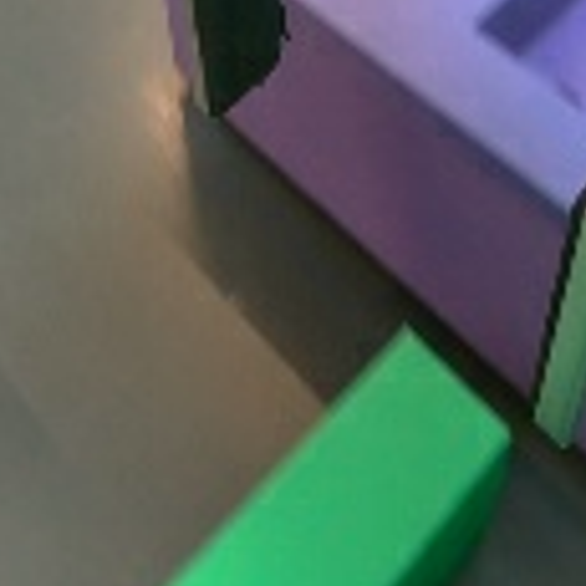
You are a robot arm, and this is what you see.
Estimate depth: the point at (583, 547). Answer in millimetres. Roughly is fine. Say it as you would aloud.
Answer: One hundred eighty-three millimetres
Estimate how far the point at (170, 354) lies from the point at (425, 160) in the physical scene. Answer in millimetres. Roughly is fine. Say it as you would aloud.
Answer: Seventy-eight millimetres
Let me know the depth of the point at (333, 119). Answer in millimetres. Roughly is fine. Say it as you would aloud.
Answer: Two hundred fifteen millimetres
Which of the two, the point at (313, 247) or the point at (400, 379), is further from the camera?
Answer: The point at (313, 247)
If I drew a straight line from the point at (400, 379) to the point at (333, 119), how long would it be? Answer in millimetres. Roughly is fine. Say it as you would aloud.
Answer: Sixty-five millimetres
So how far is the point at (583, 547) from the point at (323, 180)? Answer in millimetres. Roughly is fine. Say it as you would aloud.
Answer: One hundred three millimetres
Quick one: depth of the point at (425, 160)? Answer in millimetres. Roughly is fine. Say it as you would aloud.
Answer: One hundred ninety-two millimetres
